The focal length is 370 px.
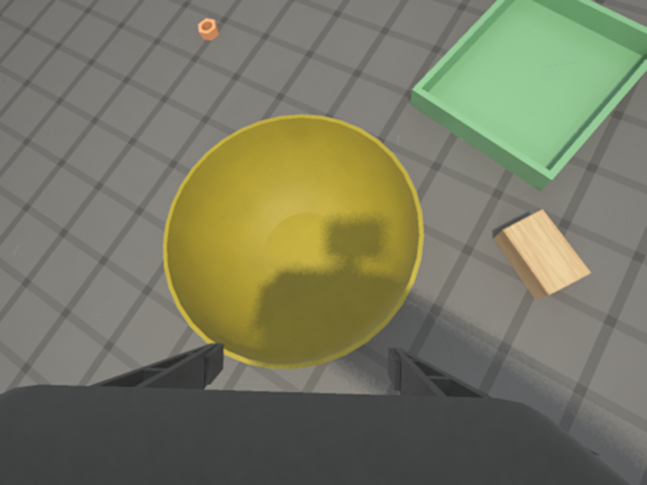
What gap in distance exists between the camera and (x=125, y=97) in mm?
418

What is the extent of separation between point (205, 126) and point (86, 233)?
0.163 metres

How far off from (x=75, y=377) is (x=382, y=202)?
1.037 feet

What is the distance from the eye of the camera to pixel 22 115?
43.2 centimetres

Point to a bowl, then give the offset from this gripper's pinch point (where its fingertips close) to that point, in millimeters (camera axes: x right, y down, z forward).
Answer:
(293,241), offset (-19, -51, 177)

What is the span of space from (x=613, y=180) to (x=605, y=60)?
0.121 metres

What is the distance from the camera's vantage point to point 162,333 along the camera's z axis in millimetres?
336

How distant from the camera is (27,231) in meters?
0.386

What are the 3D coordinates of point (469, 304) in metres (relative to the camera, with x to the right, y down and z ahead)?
(0.121, 0.051, 0.307)

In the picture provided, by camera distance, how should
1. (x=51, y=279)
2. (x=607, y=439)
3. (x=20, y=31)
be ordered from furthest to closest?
(x=20, y=31) > (x=51, y=279) > (x=607, y=439)

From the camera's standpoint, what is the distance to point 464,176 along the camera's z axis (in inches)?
13.31

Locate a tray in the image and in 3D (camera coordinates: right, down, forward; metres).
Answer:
(534,81), at (0.199, -0.152, 0.351)

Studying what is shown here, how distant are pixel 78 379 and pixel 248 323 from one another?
0.175 meters

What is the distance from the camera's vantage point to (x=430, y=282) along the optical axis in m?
0.316

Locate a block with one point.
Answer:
(541,255)

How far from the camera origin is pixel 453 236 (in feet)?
1.064

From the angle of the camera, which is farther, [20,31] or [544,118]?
[20,31]

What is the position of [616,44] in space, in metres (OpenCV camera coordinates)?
(0.276, -0.186, 0.350)

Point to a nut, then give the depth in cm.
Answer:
(206, 26), 42.4 cm

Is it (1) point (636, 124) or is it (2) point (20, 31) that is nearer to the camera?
(1) point (636, 124)

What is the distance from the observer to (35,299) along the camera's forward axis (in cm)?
36.3
